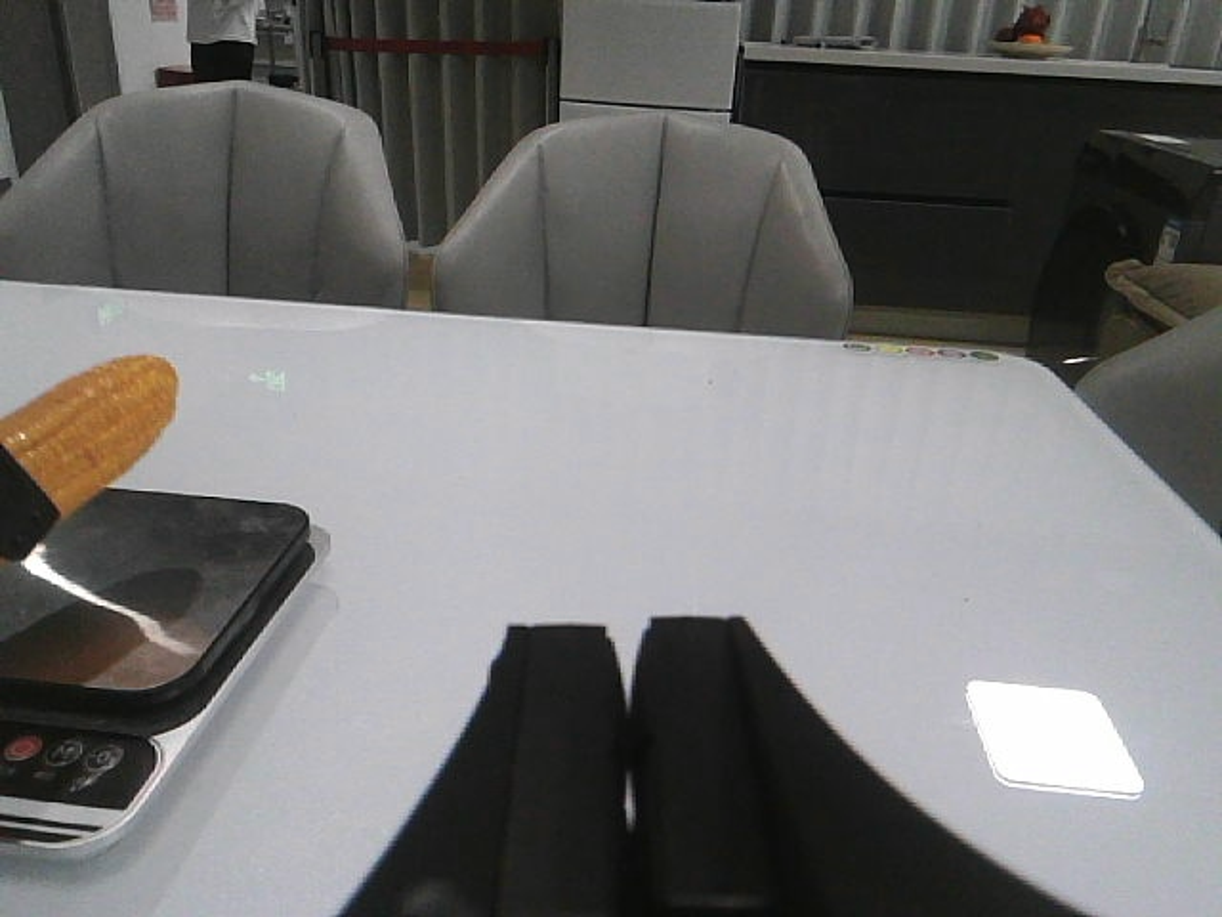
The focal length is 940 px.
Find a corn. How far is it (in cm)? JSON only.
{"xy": [83, 430], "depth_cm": 36.4}
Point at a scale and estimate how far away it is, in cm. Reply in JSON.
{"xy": [138, 612], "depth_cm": 37.5}
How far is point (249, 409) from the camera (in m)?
0.661
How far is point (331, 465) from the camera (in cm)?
58.6
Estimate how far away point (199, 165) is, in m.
1.157
